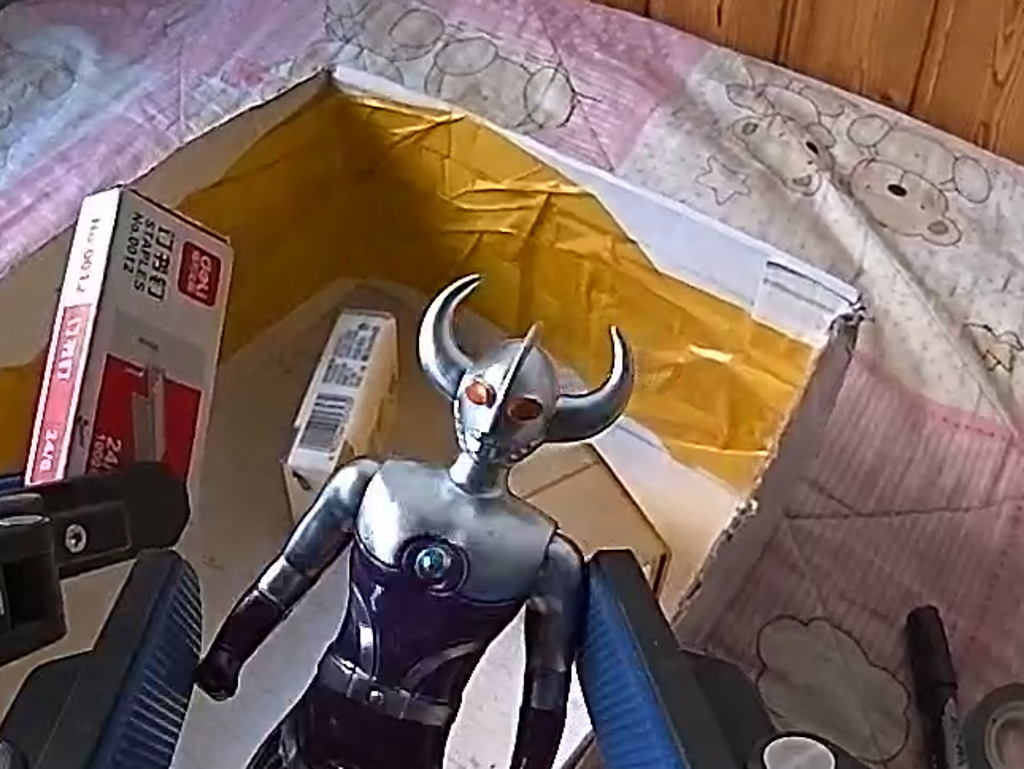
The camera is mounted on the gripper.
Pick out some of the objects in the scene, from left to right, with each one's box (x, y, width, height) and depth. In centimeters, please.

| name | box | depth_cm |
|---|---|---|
| red and white box | [25, 189, 207, 294] | 20.5 |
| small white box | [283, 310, 115, 206] | 34.0 |

